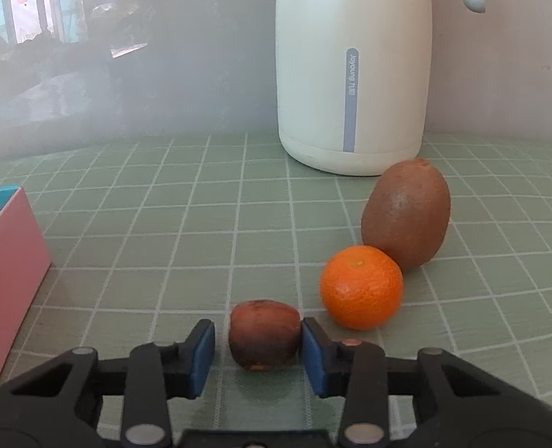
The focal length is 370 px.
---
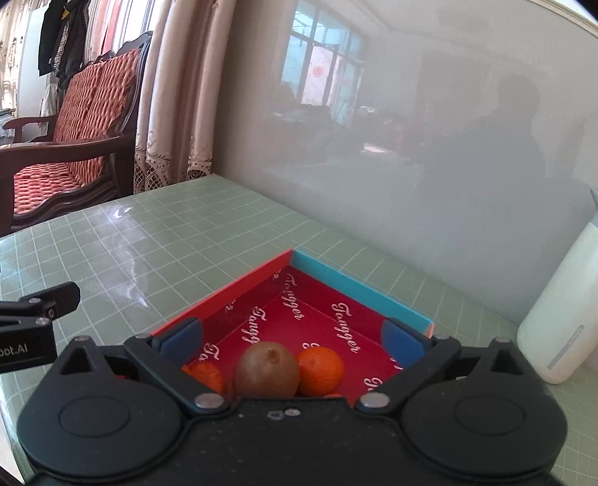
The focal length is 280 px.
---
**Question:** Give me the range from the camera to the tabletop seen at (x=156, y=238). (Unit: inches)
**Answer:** 13.9 inches

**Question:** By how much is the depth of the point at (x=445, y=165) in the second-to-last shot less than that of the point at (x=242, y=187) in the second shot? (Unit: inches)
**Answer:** 11.2 inches

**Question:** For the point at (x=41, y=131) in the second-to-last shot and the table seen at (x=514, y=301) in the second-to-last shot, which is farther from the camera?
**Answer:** The point at (x=41, y=131) in the second-to-last shot

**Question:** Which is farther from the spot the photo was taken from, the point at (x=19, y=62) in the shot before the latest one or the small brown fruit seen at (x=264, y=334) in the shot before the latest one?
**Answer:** The point at (x=19, y=62) in the shot before the latest one

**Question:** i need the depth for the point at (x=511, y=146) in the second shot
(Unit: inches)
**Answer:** 12.2 inches

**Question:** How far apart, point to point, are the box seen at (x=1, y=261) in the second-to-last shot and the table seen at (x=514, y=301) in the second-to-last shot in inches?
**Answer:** 11.0 inches

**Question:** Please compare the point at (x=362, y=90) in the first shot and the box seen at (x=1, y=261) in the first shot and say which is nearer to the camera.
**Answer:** The box seen at (x=1, y=261) in the first shot

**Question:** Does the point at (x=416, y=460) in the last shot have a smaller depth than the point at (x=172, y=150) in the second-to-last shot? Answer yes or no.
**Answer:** Yes

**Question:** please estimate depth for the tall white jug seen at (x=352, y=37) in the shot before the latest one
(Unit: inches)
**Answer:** 8.9 inches

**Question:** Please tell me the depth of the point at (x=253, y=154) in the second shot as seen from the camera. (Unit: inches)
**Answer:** 23.5 inches

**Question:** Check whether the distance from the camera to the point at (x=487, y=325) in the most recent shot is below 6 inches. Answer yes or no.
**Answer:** No

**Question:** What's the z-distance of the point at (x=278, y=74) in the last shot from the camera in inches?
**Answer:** 19.8 inches

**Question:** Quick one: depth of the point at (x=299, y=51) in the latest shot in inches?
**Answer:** 18.2 inches

